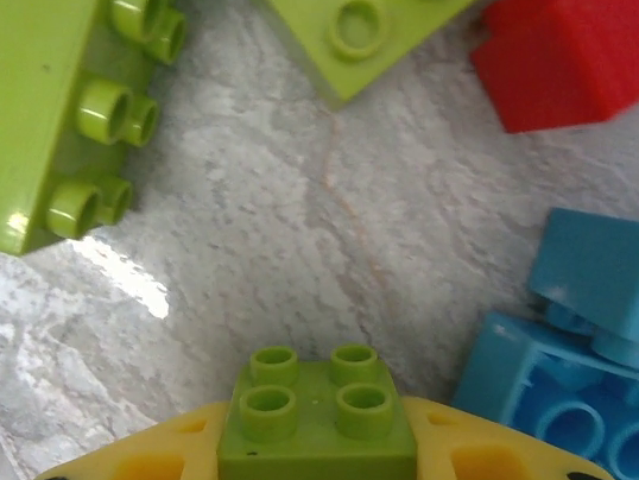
Which one is deeper in the image, the surface at 296,408 or the surface at 473,386?
the surface at 473,386
Which is nearest the camera out of the surface at 6,62 and the surface at 330,122?
the surface at 6,62
How much distance separates the camera from the surface at 632,166 (cm)?
approximately 10.3 centimeters
i need the depth for the surface at 228,17
[cm]
approximately 9.1 centimeters
How far into the scene is the surface at 297,414, counting from the camera (cm)?
approximately 7.9 centimeters
